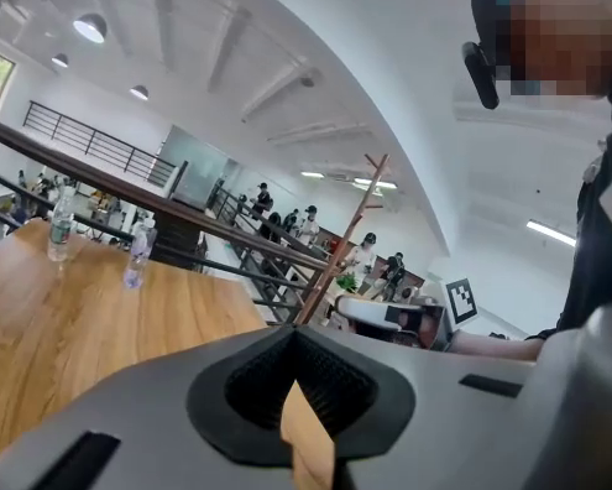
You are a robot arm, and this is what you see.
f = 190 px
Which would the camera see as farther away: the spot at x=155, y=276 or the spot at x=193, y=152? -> spot at x=193, y=152
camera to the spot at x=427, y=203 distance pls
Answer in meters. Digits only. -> 2.00
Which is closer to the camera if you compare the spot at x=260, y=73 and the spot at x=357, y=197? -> spot at x=260, y=73
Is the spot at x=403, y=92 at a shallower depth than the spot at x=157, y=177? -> yes
